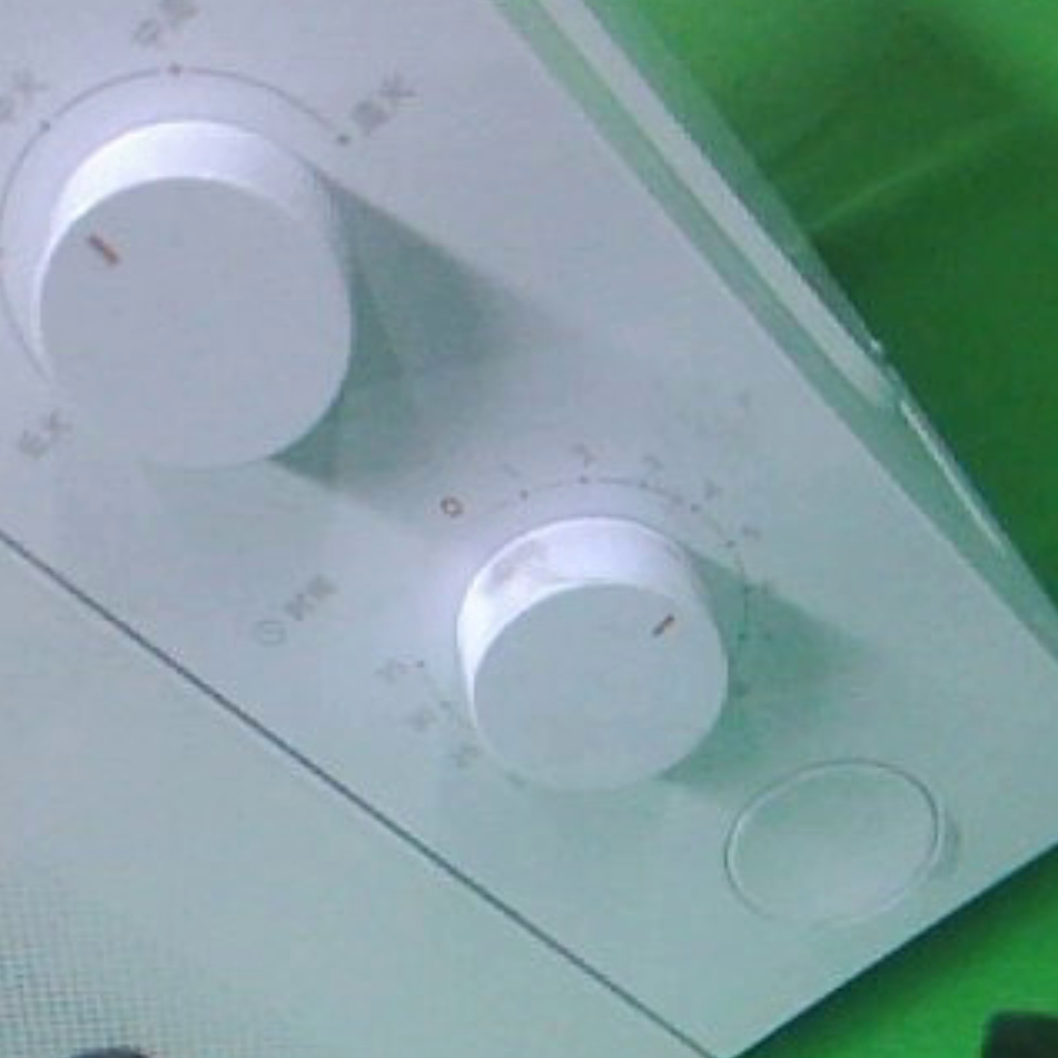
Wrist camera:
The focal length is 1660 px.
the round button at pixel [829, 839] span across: 3.5 cm
